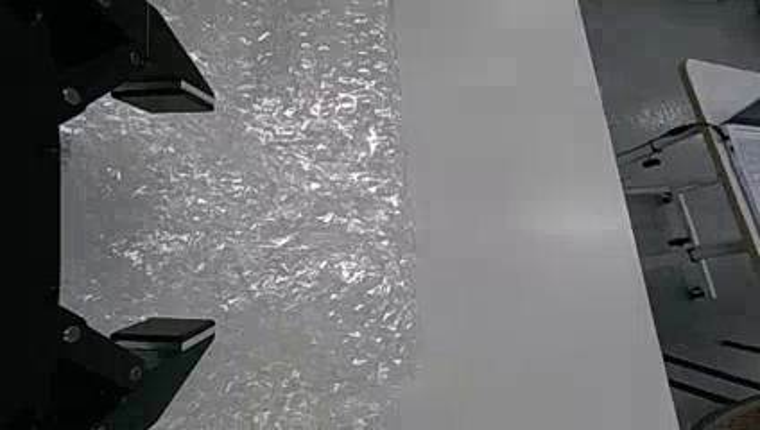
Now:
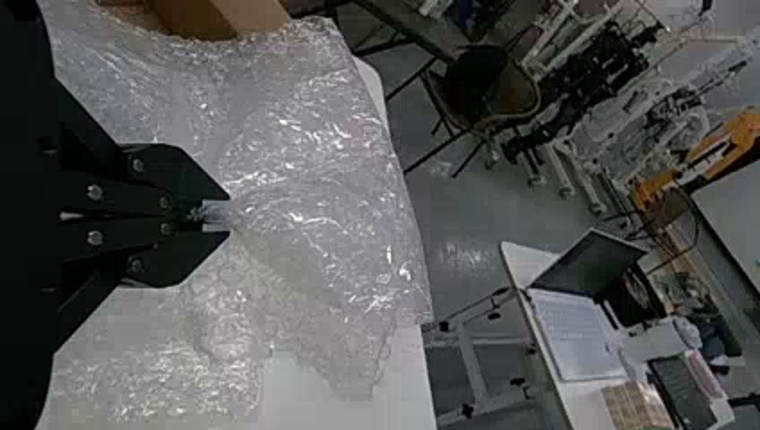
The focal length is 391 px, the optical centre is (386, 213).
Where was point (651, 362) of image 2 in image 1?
out of view
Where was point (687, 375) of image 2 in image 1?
out of view
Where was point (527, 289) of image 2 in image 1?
[723, 125]
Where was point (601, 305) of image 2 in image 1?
out of view
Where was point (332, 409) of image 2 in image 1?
[518, 315]
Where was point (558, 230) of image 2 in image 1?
[711, 49]
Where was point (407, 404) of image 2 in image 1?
[615, 300]
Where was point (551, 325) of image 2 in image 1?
[755, 172]
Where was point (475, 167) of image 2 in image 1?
out of view
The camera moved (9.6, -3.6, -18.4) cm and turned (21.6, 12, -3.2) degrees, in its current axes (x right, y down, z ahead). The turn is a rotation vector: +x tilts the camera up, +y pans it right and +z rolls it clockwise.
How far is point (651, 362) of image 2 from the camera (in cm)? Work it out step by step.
Same point in image 1: out of view, so can't triangulate
Estimated depth ~ 130.1 cm
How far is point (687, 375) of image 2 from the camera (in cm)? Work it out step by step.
Same point in image 1: out of view, so can't triangulate
Estimated depth ~ 140.7 cm
